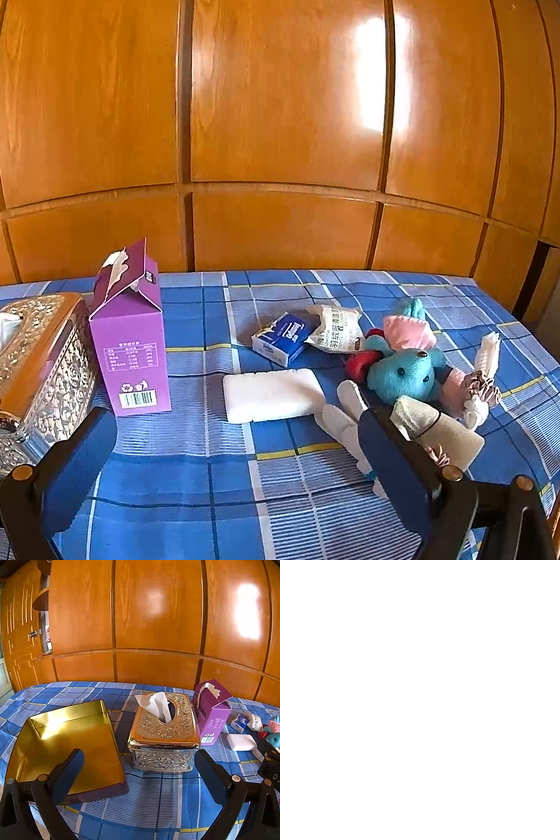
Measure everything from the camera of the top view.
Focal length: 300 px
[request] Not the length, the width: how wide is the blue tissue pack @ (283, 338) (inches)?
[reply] 2.1 in
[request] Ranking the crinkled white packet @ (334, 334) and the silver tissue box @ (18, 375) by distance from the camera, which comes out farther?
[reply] the crinkled white packet
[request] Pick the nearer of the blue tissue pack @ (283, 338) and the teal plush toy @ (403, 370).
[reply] the teal plush toy
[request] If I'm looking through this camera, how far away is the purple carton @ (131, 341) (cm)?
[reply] 23.0 cm
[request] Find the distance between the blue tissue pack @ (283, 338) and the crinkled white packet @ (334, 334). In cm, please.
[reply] 6.3 cm
